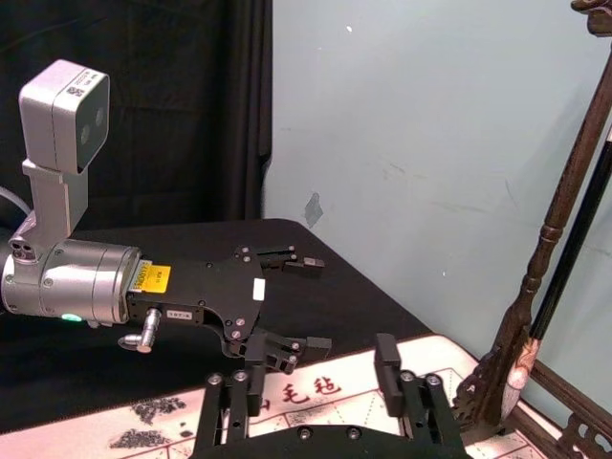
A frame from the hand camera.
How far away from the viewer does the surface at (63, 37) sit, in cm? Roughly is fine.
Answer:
65 cm
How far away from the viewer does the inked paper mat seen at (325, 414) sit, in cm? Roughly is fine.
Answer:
34 cm
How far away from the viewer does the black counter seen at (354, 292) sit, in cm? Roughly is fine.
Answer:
54 cm
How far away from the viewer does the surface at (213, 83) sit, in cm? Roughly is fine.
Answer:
84 cm
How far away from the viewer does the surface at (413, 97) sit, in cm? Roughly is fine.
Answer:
49 cm
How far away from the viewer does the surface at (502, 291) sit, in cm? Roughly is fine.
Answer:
39 cm
